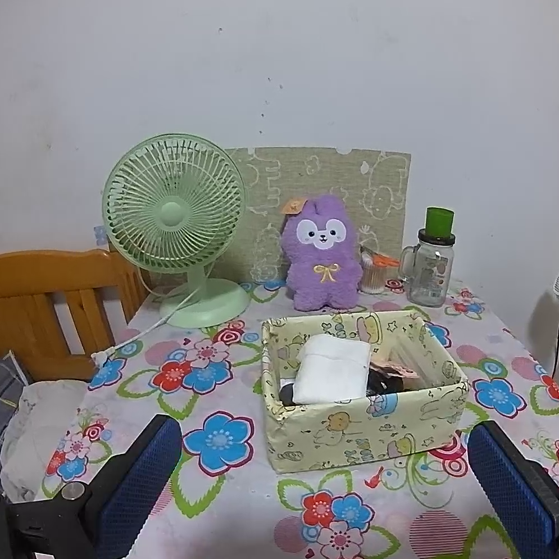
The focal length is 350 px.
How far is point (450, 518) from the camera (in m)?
0.279
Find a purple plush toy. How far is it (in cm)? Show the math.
Pixel: (318, 258)
Edges: (286, 259), (357, 248)
Apparent span = √((357 - 286)² + (259 - 248)²) = 72 px
Actual span ≈ 13.2 cm
Depth = focal length × actual span / apparent span = 350 × 13.2 / 72 = 64.2 cm
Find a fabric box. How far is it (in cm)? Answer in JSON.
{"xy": [364, 421], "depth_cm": 30.0}
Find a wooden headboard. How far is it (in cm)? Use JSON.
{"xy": [32, 303], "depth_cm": 64.6}
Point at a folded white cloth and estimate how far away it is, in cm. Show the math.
Pixel: (332, 372)
Edges: (299, 367), (367, 375)
Apparent span = √((367 - 299)² + (375 - 367)²) = 68 px
Actual span ≈ 6.9 cm
Depth = focal length × actual span / apparent span = 350 × 6.9 / 68 = 35.5 cm
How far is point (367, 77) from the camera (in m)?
0.549
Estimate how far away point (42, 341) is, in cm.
70.3
